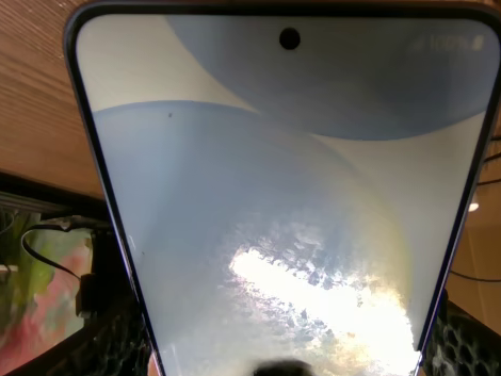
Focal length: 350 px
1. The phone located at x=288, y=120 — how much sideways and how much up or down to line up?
I'd say 0.0 cm to the left and 5.7 cm up.
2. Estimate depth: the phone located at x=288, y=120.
Looks like 6.1 cm.
